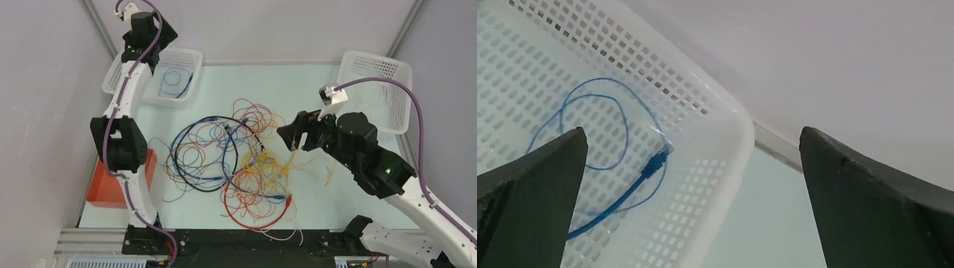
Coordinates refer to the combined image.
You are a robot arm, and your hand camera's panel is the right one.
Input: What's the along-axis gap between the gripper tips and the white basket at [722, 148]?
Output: Looks like 0.103 m.
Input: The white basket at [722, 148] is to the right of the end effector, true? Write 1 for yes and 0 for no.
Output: 1
